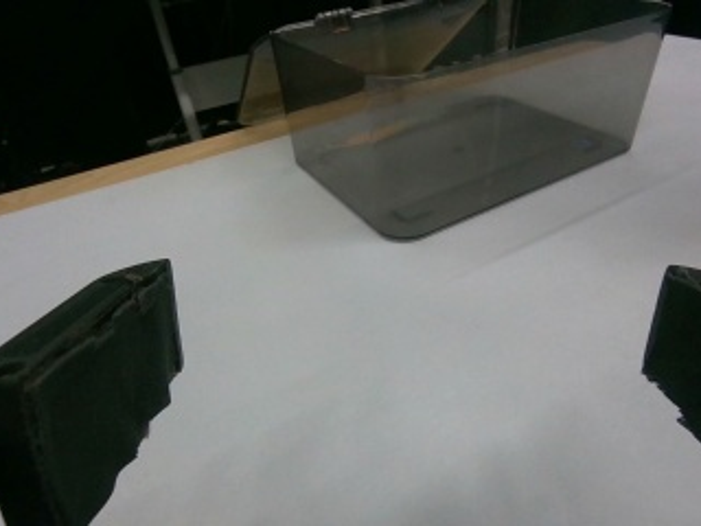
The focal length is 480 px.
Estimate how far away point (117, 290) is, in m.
0.072
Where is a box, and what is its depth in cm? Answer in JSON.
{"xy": [458, 99], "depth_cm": 25.1}
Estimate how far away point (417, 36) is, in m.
0.413
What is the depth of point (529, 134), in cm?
29.3
